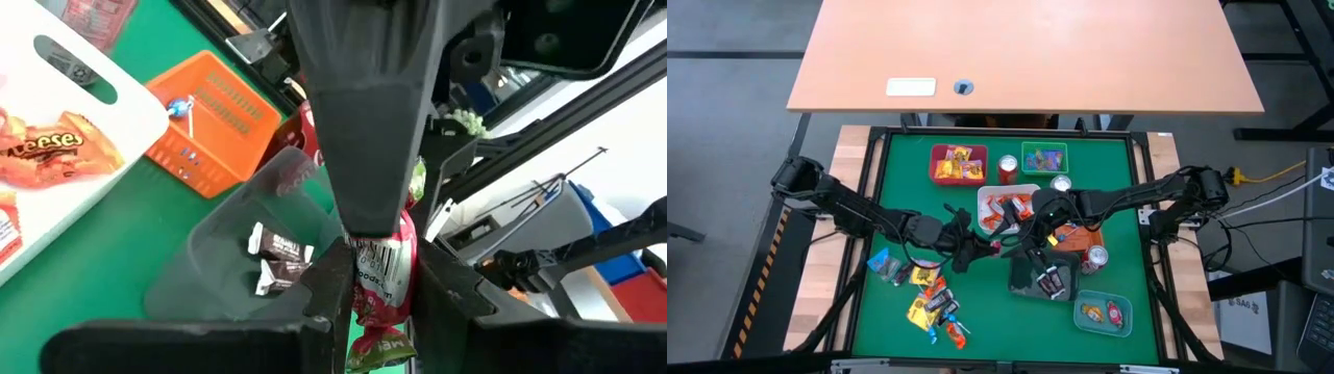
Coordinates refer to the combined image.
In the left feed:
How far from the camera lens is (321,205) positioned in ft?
1.269

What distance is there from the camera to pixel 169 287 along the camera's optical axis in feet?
0.676

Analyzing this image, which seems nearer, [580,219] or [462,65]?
[462,65]

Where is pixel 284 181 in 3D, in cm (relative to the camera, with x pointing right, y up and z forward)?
(-5.8, 1.0, 37.2)

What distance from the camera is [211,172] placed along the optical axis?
0.297m

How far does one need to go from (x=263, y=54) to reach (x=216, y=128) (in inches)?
9.73

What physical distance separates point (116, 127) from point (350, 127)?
0.777 feet

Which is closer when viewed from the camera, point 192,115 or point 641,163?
point 192,115

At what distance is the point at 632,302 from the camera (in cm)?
150.6

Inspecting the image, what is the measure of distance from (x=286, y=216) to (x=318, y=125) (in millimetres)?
320

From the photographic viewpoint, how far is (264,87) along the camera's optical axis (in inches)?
21.24

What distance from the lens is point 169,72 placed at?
306mm

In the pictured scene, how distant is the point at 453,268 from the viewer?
3.03 inches

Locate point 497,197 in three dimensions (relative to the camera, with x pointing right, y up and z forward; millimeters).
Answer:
(1531, -72, 3195)

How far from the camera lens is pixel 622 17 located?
11.6 centimetres

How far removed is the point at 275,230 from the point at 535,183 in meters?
3.267

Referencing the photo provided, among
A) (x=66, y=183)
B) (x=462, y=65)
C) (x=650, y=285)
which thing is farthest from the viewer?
(x=650, y=285)
